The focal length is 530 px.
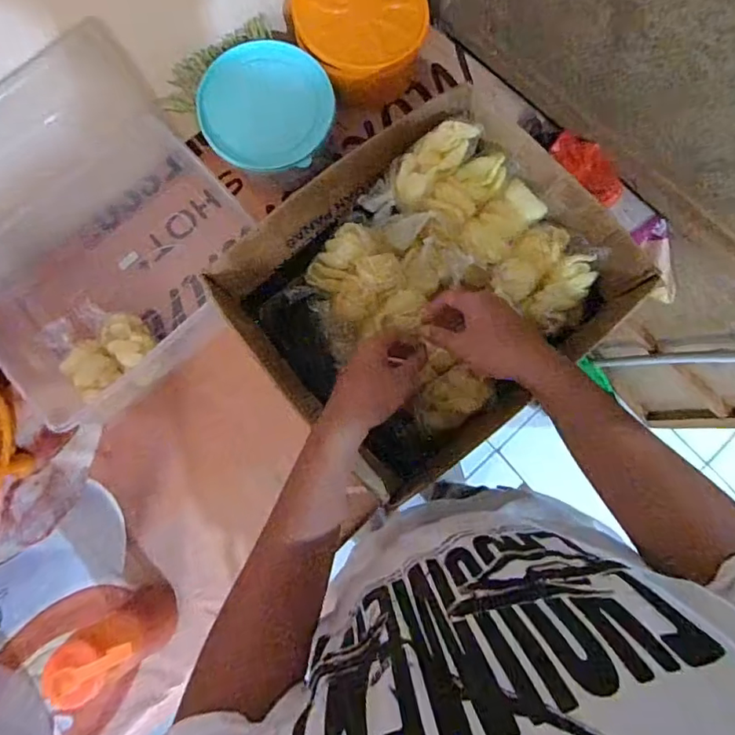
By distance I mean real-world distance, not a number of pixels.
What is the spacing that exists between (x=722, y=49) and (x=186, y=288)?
2.489 ft

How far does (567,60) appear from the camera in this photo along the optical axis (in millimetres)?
671

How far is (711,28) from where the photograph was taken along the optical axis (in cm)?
48.7

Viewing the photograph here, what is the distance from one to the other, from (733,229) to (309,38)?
637 millimetres

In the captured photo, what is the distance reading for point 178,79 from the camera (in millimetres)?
705

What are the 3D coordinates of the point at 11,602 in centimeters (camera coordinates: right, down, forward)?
(-47.6, 30.6, 78.5)

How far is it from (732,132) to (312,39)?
55.1 cm

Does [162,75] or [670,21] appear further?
[162,75]

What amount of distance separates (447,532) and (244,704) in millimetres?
187

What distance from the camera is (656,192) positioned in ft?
2.344

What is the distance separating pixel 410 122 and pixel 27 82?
1.530 feet

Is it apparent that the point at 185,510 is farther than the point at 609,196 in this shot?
Yes

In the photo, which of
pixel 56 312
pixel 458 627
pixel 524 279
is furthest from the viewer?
pixel 56 312

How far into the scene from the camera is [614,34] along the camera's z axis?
584mm

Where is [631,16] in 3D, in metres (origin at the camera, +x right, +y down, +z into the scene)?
(0.309, -0.410, 0.547)

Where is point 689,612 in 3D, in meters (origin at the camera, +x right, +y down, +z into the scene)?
(0.167, 0.124, 0.286)

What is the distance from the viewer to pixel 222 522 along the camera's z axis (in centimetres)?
78.1

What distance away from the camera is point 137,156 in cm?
81.1

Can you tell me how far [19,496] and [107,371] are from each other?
221 mm

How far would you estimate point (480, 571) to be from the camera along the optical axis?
0.379 meters

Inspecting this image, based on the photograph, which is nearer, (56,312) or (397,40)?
(397,40)

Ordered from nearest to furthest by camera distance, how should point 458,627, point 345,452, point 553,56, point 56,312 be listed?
1. point 458,627
2. point 345,452
3. point 553,56
4. point 56,312

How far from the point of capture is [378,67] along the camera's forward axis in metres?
0.700
